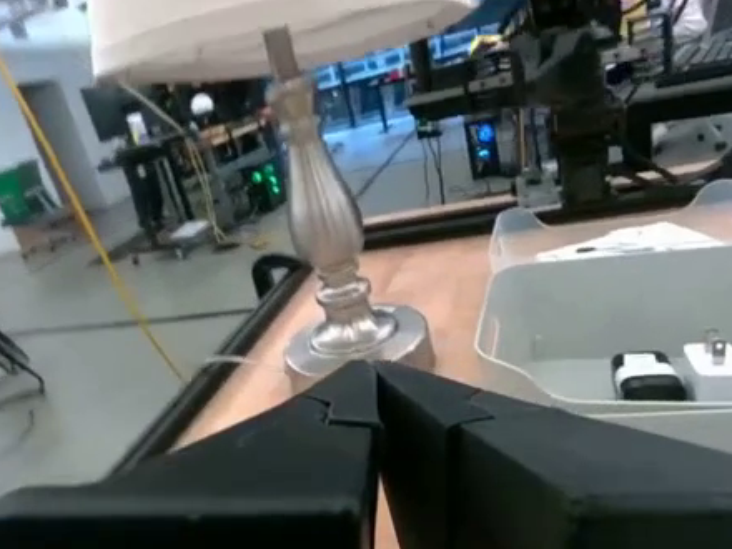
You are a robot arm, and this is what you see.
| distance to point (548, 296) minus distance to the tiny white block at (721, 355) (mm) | 104 |
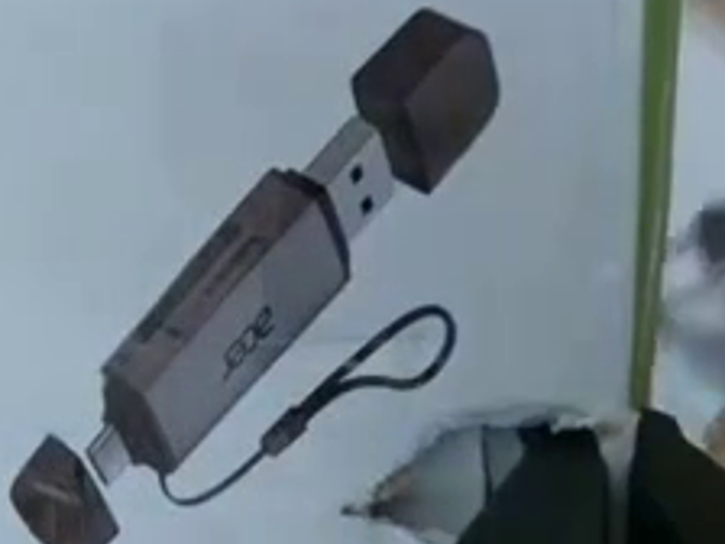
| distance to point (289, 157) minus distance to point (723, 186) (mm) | -140 |
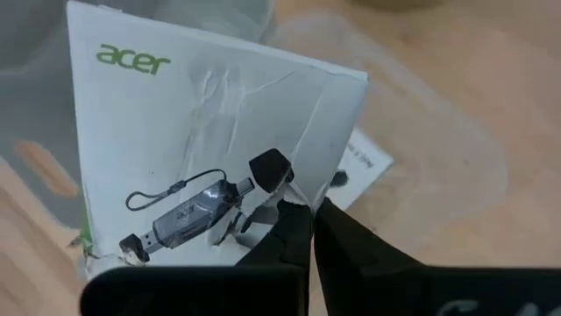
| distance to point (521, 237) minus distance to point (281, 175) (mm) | 96 |
